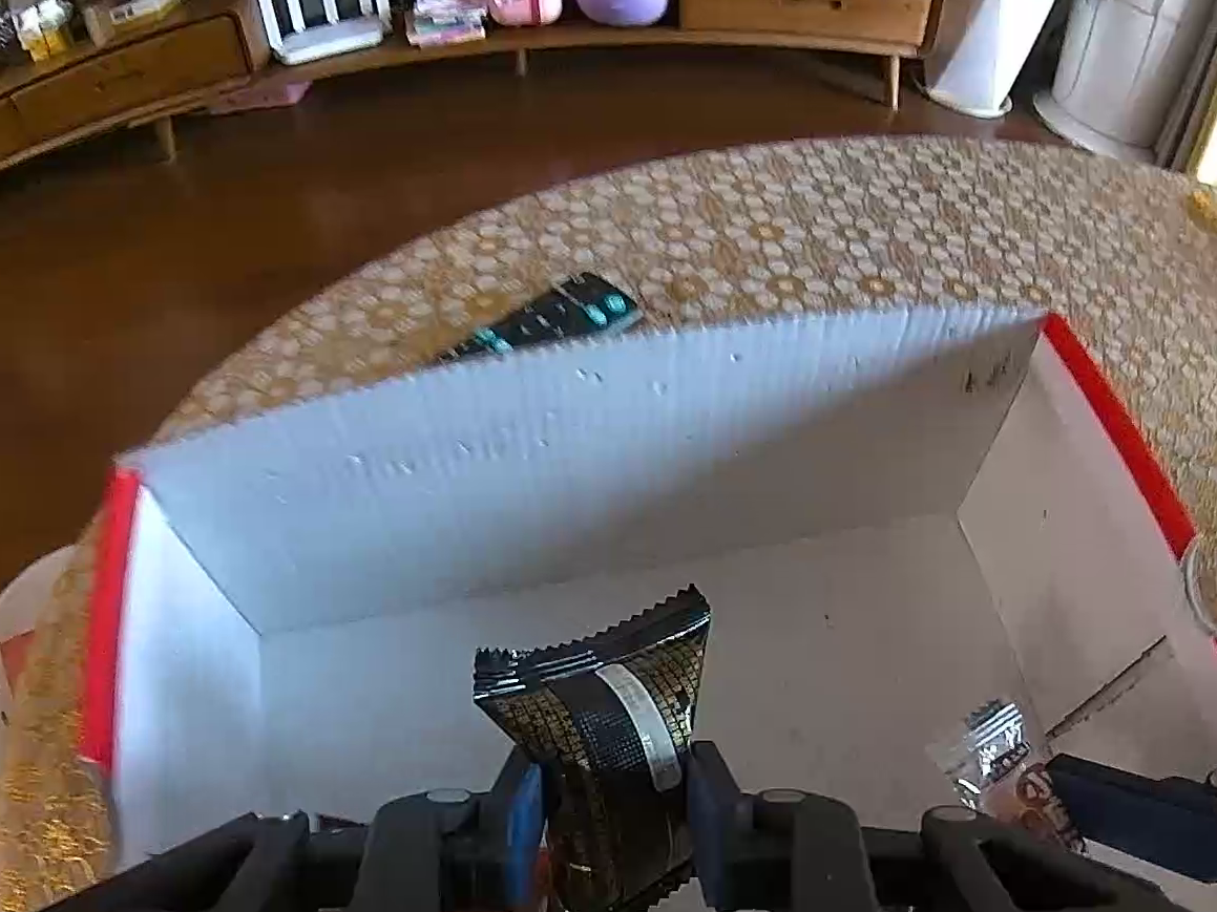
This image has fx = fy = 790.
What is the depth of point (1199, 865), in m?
0.114
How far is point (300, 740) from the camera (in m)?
0.251
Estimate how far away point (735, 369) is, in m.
0.211
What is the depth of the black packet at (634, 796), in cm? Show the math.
Real size ≈ 5.2 cm
Endpoints: (586, 637), (664, 895)
Size in the image = √((664 - 586)² + (895 - 637)²) = 270 px
Depth = focal length · real size / size in the image = 790 · 5.2 / 270 = 15.2 cm
